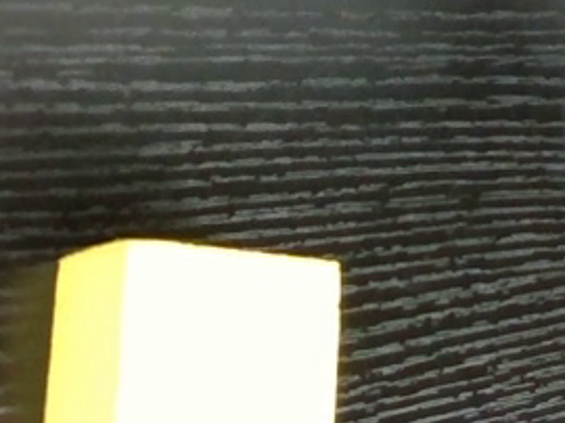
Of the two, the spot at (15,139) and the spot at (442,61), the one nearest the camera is the spot at (15,139).
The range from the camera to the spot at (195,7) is 241 mm.
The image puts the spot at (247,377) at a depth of 194 mm.
